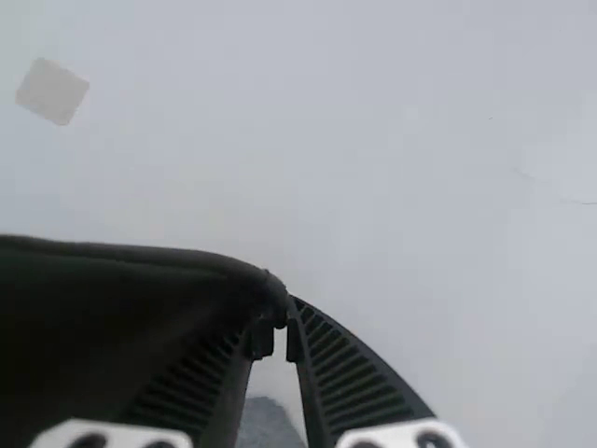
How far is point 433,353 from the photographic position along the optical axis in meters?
0.532

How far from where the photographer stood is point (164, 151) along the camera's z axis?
52.0 centimetres

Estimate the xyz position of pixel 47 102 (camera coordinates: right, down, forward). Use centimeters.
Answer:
(-30.5, -14.3, 49.3)

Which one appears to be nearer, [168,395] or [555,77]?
[168,395]

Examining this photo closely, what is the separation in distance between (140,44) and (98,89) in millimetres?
73

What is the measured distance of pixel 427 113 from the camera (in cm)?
50.5

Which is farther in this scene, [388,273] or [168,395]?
[388,273]

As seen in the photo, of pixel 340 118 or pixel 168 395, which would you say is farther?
pixel 340 118

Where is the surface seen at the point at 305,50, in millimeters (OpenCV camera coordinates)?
(-2, -207, 502)

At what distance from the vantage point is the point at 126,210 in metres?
0.529

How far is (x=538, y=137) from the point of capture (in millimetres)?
501

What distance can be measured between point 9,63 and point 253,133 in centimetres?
28.0

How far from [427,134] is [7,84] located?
0.488 meters

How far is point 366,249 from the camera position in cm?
52.6

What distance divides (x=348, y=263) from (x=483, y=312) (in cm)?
17.8

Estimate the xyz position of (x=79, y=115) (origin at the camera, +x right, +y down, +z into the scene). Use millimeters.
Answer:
(-273, -131, 506)

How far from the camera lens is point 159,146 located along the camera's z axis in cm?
51.9

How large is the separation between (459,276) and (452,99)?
21.5cm

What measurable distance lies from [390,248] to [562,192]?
0.215m

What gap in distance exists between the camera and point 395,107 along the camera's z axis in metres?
0.506

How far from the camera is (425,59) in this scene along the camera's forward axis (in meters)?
0.499
